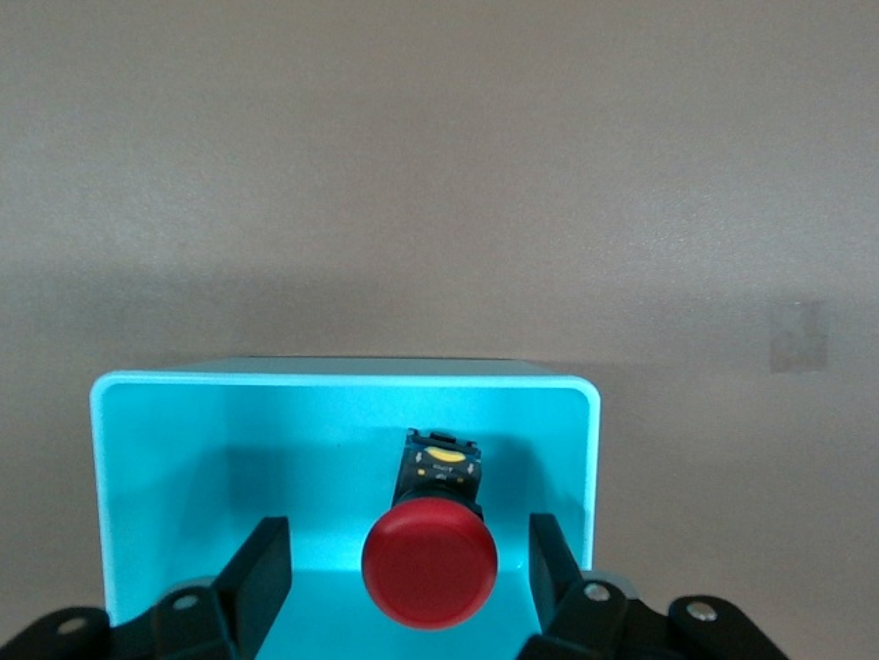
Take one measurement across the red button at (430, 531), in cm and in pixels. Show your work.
Real size: about 3.3 cm
Opposite edges: (381, 517), (496, 550)
Size in pixels = sqrt((496 - 381)^2 + (550 - 517)^2) = 120 px
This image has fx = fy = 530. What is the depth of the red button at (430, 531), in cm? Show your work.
Distance from the camera = focal length * real size / size in pixels = 530 * 3.3 / 120 = 14.6 cm
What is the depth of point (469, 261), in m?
0.213
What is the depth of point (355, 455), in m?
0.221
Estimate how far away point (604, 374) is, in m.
0.219
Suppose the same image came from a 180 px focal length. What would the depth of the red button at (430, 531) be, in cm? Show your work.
Distance from the camera = focal length * real size / size in pixels = 180 * 3.3 / 120 = 5.0 cm
